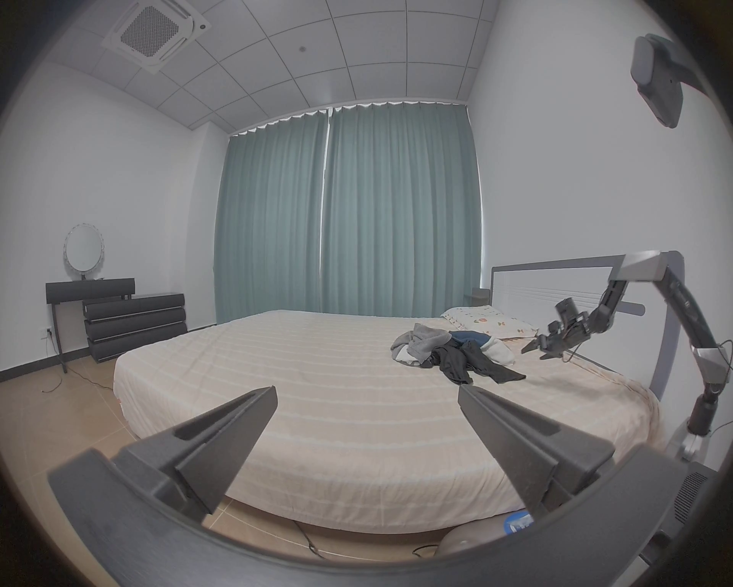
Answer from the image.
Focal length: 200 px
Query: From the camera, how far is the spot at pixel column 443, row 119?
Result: 1.76 m.
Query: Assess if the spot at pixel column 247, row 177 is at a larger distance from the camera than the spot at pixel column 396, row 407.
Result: Yes.
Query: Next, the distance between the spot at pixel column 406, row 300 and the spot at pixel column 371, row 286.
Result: 0.38 m.
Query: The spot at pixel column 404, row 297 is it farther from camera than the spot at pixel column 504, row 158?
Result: Yes.
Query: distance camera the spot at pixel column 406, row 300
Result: 2.00 m.
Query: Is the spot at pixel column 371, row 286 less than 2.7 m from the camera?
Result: Yes.
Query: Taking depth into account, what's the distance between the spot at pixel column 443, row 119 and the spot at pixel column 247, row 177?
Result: 2.56 m.
